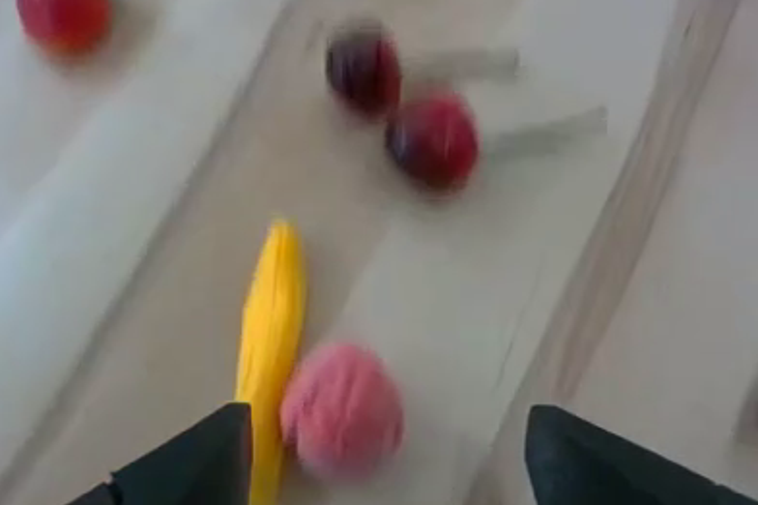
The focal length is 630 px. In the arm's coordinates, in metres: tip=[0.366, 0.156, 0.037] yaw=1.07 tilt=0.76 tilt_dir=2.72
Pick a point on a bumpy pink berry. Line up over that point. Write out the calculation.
Bumpy pink berry: pixel (343, 411)
Going straight down, the gripper lands at: (391, 454)
Error right in the picture ≈ -0.009 m
Error up in the picture ≈ 0.008 m
Picture right, in the arm's axes = (cos(yaw), sin(yaw)) = (cos(1.07), sin(1.07)) = (0.480, 0.877)
Picture up, in the arm's axes = (-sin(yaw), cos(yaw)) = (-0.877, 0.480)
Move = error right * picture right + error up * picture up = -0.009 * (0.480, 0.877) + 0.008 * (-0.877, 0.480) = (-0.011, -0.004) m
New position = tip + move = (0.366, 0.156) + (-0.011, -0.004) = (0.355, 0.152) m
Length of the move = sqrt((-0.011)^2 + (-0.004)^2) = 0.012 m
Lined up already (within 0.02 m)? 0.012 < 0.02, so yes
